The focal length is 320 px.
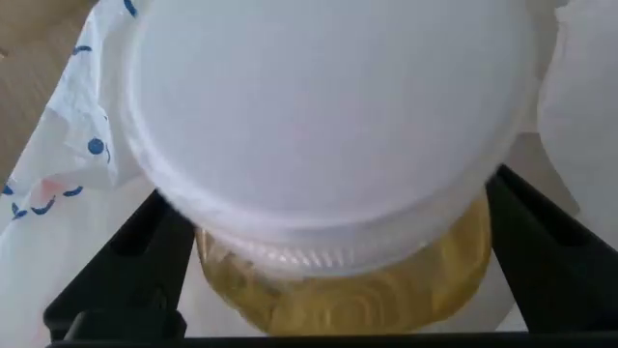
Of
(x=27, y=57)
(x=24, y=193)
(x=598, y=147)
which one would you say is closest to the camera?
(x=598, y=147)

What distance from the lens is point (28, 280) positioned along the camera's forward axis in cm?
19.2

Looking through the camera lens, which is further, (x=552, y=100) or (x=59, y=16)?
(x=59, y=16)

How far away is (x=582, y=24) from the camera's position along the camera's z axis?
0.503 ft

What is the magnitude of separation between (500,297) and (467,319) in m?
0.02

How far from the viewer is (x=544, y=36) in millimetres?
166

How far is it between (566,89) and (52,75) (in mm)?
371

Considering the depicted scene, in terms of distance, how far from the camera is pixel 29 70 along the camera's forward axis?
274 mm

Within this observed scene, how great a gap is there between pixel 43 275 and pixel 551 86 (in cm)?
32.1

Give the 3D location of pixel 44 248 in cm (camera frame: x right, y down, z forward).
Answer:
(-16.9, 4.8, 20.1)

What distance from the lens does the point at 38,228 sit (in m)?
0.21

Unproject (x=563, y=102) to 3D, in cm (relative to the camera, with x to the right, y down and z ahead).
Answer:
(13.5, -3.7, 16.4)

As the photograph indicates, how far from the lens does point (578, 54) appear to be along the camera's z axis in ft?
0.51

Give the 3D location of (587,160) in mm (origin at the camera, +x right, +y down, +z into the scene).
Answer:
(132, -6, 146)

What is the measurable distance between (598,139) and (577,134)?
0.01 m

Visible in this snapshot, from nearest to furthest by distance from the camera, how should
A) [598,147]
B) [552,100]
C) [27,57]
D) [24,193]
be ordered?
[598,147] → [552,100] → [24,193] → [27,57]

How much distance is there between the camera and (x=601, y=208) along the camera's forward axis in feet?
0.47

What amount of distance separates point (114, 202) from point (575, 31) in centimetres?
28.4

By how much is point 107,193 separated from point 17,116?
121 mm

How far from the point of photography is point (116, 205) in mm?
207

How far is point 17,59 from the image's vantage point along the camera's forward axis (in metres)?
0.28

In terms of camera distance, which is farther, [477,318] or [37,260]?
[37,260]

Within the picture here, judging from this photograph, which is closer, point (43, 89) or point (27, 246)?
point (27, 246)
